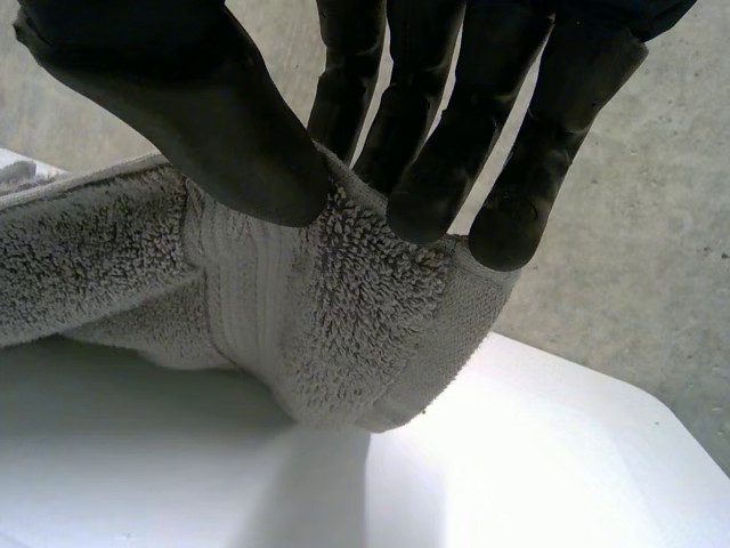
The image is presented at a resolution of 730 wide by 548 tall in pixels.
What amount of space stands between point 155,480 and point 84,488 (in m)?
0.03

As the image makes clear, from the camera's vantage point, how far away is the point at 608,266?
2.025 feet

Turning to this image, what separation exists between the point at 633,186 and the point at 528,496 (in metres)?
0.45

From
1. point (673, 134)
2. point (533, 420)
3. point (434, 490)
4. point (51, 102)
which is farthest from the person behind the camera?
point (51, 102)

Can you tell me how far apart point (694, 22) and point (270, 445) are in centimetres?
67.1

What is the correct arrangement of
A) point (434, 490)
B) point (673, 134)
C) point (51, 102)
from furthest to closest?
1. point (51, 102)
2. point (673, 134)
3. point (434, 490)

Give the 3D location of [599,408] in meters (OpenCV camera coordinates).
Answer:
(0.277, 0.160, 0.518)

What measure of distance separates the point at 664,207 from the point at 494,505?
0.49m

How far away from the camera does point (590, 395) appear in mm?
548

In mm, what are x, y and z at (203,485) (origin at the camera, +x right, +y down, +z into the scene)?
(-86, 118, 243)

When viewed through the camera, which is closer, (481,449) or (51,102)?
(481,449)

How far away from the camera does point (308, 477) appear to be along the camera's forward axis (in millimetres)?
273

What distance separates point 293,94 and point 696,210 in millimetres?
576

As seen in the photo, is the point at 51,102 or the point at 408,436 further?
the point at 51,102

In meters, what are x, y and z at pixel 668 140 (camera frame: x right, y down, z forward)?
(0.395, -0.166, 0.570)

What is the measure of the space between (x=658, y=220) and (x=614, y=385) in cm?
22.9

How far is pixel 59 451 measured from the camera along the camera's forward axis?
0.23 m

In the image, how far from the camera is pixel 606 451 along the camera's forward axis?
42.3 centimetres

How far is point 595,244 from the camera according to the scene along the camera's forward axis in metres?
0.62

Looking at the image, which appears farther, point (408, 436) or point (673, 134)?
point (673, 134)

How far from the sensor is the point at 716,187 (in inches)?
22.37

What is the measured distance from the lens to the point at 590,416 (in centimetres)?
48.8

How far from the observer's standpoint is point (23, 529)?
194 millimetres
